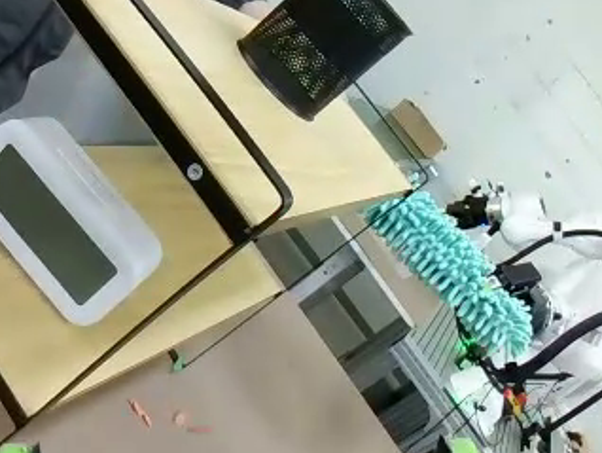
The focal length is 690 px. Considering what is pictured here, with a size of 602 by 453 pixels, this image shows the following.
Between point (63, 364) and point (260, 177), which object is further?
point (63, 364)

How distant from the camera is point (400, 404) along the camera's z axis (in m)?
2.592

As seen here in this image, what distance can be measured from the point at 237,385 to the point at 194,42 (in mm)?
537

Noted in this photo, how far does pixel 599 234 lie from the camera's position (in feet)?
6.106

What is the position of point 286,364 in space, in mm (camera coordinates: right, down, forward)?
(-18, 198, 977)

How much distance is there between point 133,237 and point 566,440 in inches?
101.87

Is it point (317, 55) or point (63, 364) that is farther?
point (317, 55)

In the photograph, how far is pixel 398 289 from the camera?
6.627 feet

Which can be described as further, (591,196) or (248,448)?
(591,196)

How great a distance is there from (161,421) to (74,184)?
36.2 centimetres

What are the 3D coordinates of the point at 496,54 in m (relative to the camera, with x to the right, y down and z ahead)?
(1.039, -0.895, 3.441)

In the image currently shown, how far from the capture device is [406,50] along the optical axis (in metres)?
3.597

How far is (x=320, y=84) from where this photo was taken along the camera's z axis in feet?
1.568

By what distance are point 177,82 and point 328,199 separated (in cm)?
12.4

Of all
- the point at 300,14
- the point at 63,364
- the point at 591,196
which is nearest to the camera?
the point at 63,364

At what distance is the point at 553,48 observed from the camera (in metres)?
3.331

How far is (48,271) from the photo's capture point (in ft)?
1.379

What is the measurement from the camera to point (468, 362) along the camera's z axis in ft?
7.236

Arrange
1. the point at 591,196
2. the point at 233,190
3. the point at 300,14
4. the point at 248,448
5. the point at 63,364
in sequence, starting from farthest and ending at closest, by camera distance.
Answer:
the point at 591,196
the point at 248,448
the point at 300,14
the point at 63,364
the point at 233,190

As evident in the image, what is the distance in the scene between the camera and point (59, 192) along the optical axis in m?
0.411

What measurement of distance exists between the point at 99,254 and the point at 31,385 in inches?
3.63

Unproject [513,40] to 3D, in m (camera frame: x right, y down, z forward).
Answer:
(1.127, -0.961, 3.402)

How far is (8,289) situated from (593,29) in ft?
11.384
